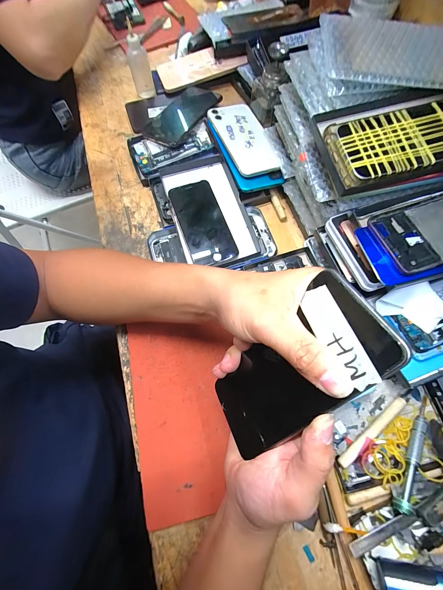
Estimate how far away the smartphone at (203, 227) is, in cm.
36.5
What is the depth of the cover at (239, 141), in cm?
39.6
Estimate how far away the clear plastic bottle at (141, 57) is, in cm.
45.6
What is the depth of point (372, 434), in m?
0.278
